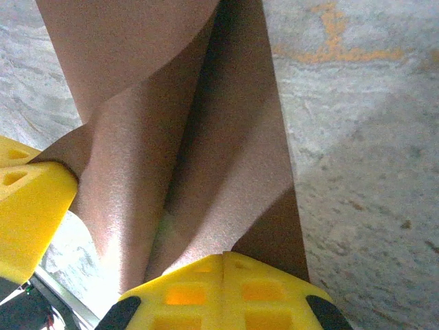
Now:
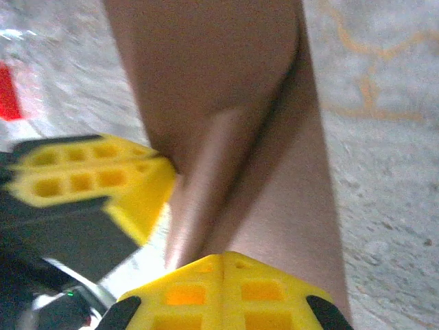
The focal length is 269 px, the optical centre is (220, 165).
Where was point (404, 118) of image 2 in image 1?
[379, 58]
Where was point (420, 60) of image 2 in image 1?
out of view
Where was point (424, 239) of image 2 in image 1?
[401, 221]
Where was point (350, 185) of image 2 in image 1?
[311, 156]
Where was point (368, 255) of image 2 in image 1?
[334, 243]
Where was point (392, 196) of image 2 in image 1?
[363, 166]
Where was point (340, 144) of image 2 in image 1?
[298, 101]
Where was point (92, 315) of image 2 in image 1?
[54, 315]
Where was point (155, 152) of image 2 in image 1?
moved
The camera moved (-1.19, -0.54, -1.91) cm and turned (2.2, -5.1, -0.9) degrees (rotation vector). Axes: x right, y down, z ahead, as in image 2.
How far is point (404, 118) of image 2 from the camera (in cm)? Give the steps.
Same point in image 1: (379, 58)
Lens distortion: small
With the camera's turn undone = (379, 58) rotated by (-2.2, 5.1, 0.9) degrees = (412, 67)
Parallax in y = 67 - 118 = -51 px
Pixels from centre = 67 - 165 = -98 px
Depth = (focal length * move down - pixels from centre * move ahead) / parallax = (269 * (-0.54) - (-98) * (-1.91)) / (-51) = (-145.26 - 187.18) / (-51) = -332.44 / (-51) = 6.5 cm
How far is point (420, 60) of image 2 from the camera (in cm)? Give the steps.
Same point in image 1: out of view, so can't triangulate
Depth by eye ≈ 5.8 cm
